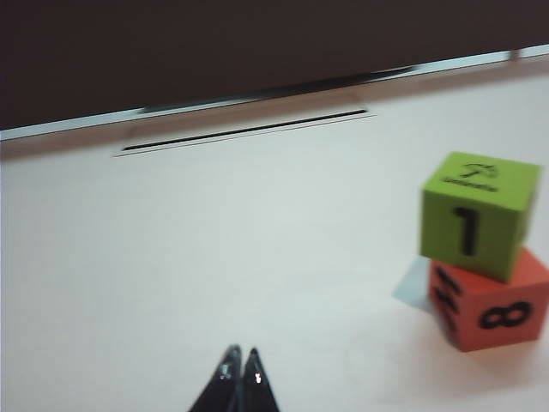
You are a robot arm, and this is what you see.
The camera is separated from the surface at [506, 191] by 0.21 meters.
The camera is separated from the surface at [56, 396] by 0.26 meters.
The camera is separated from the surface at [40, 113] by 0.67 meters.
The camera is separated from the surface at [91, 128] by 0.70 meters.
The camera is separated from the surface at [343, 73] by 0.69 meters.
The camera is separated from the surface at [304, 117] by 0.61 meters.
